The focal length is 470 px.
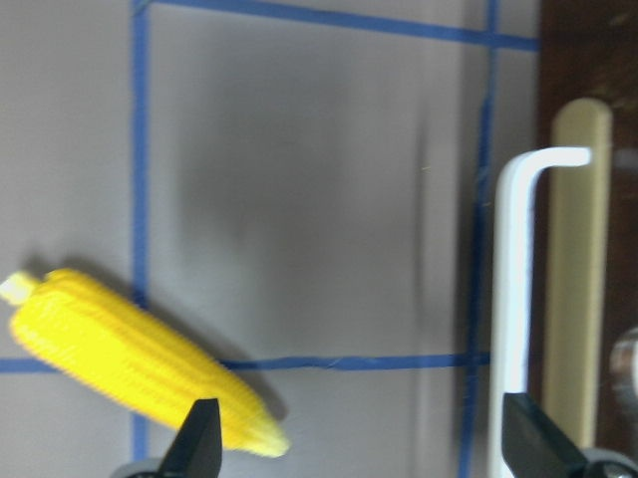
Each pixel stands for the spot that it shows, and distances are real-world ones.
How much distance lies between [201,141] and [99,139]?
65 millimetres

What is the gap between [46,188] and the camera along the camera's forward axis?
305mm

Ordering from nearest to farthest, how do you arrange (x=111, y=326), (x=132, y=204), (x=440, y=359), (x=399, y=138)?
(x=111, y=326) → (x=132, y=204) → (x=399, y=138) → (x=440, y=359)

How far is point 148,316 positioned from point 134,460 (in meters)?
0.117

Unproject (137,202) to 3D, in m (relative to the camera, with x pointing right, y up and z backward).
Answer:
(-0.129, 0.024, -0.316)

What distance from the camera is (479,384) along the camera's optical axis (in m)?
0.390

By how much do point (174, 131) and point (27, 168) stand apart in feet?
0.316

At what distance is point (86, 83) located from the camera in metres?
0.300

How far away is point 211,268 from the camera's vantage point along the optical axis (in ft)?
1.092

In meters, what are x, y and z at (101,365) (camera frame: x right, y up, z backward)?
(-0.140, -0.079, -0.288)

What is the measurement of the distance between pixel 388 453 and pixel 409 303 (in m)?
0.127

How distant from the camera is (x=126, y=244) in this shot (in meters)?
0.319

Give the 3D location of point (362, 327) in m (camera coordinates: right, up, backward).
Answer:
(0.027, -0.069, -0.361)

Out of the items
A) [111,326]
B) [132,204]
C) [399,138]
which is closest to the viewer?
[111,326]

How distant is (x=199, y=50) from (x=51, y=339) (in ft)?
0.676

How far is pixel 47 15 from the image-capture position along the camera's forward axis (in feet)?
0.953

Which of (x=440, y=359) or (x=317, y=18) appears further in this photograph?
(x=440, y=359)

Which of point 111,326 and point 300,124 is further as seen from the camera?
point 300,124

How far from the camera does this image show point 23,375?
31.9 centimetres

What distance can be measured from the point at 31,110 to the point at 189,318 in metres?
0.170

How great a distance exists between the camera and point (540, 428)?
0.124 metres

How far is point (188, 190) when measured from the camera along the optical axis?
0.322 m

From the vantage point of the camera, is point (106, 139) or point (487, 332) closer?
point (106, 139)
